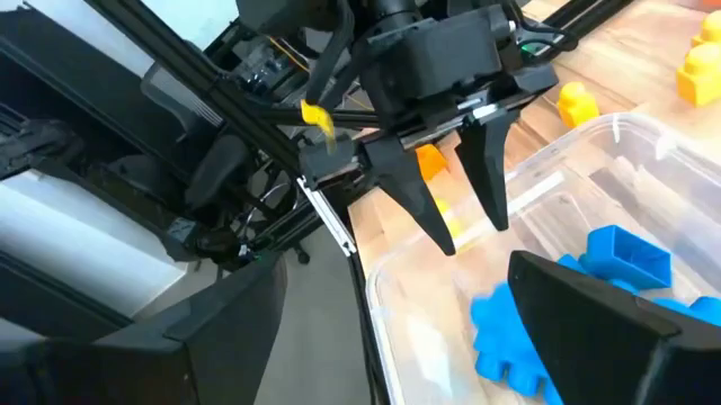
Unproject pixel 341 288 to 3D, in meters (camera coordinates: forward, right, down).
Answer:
(1.814, -0.126, 0.425)

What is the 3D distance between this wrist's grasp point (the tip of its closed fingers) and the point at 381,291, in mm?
225

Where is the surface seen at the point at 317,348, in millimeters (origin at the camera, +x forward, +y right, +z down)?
(1682, -232, 671)

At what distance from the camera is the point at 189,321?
0.07 m

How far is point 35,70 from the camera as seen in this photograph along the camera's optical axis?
1.97 metres

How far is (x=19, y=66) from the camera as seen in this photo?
197.4 centimetres

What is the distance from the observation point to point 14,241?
228.4 centimetres

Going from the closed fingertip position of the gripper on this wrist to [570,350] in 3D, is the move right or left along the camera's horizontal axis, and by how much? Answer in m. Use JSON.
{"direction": "right", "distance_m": 0.034}

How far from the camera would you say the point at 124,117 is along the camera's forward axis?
2167 millimetres

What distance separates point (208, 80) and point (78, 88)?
219.3 cm

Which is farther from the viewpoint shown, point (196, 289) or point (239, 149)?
point (196, 289)

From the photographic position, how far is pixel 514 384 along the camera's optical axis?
0.33 m

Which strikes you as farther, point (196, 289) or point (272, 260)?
point (196, 289)

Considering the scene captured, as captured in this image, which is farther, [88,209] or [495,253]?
[88,209]

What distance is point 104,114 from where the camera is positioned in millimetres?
2083

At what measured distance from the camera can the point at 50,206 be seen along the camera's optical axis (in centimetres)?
228.5

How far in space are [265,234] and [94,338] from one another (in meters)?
2.61

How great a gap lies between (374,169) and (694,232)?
31.9 cm

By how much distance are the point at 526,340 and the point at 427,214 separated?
0.588 feet

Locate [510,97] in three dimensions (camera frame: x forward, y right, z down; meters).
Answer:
(0.238, 0.093, -0.069)

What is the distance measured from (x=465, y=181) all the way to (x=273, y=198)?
2.04 metres

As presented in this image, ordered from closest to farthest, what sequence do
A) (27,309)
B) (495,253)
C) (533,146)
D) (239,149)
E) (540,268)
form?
(540,268) < (495,253) < (533,146) < (239,149) < (27,309)

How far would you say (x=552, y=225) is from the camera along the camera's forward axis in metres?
0.42

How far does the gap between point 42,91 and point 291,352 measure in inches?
79.99

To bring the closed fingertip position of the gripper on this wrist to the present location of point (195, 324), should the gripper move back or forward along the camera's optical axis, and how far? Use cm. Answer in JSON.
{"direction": "back", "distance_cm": 4.6}

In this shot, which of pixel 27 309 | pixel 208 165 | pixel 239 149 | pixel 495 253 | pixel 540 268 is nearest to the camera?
pixel 540 268

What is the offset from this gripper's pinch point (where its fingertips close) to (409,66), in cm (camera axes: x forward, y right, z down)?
(8.6, 1.2, -9.1)
